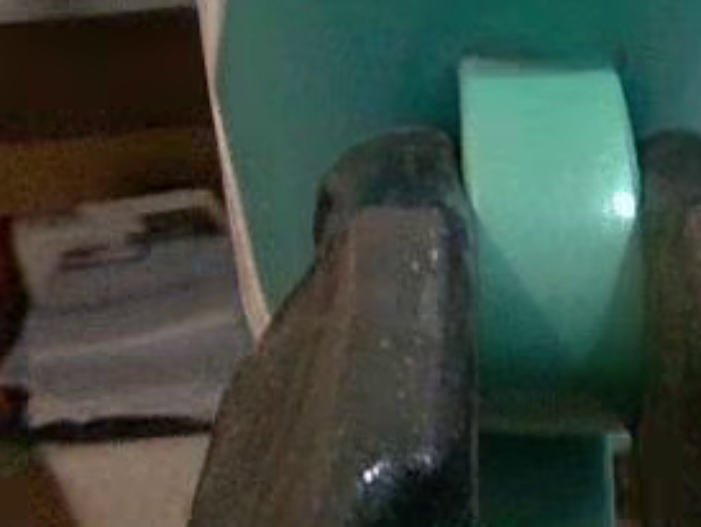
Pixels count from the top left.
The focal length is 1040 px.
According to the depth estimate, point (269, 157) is 12.2cm from the camera.
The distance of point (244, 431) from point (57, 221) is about 105.8cm.
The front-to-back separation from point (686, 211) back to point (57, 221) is 100.7cm.
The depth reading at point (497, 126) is 8.7cm.
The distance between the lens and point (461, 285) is 7.1cm.
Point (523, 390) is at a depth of 8.2cm.
